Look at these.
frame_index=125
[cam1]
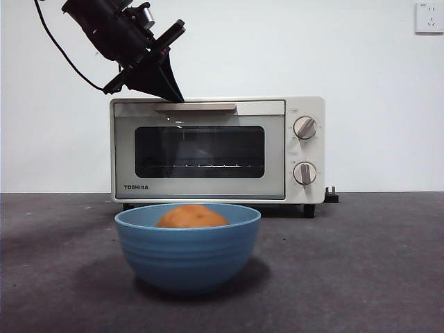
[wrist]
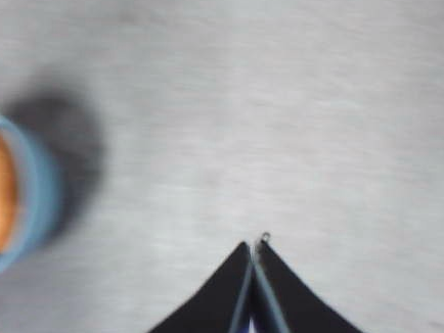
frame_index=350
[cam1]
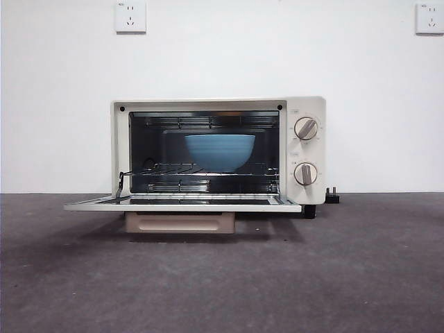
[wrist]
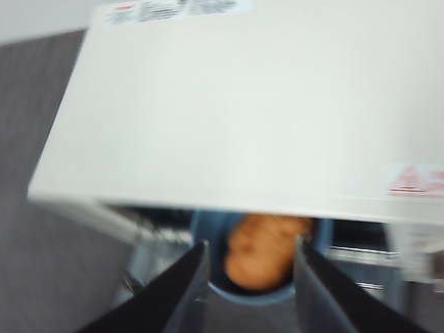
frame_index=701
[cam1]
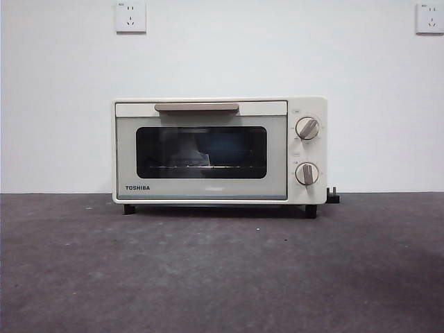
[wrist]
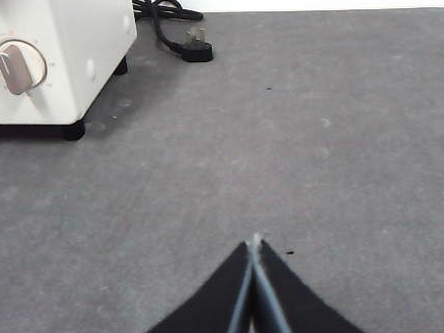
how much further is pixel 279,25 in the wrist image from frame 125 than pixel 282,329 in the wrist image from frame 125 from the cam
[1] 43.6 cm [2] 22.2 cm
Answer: [2]
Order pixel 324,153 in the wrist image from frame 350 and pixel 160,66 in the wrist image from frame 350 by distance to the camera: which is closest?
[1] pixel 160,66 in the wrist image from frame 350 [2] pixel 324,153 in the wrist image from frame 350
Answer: [2]
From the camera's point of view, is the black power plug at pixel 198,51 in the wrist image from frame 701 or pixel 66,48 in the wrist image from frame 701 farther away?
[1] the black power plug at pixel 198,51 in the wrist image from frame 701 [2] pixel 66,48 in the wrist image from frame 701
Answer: [1]
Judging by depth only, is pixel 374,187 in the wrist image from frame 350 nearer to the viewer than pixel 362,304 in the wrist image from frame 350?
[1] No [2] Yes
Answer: [1]
